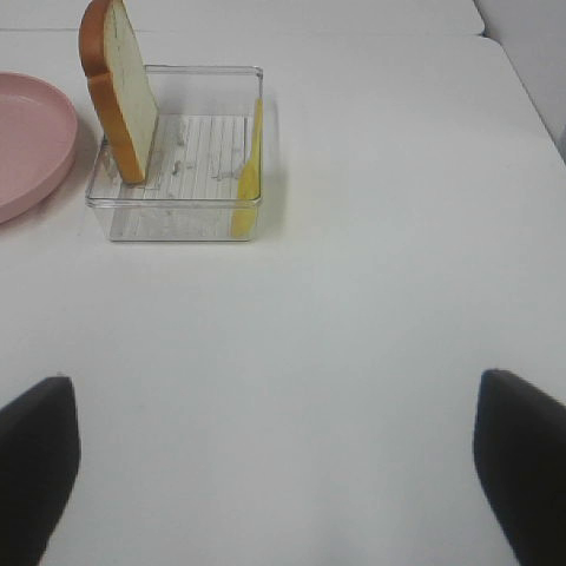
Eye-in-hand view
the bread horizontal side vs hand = left
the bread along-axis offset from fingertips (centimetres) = 36.9
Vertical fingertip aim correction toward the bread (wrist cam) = up
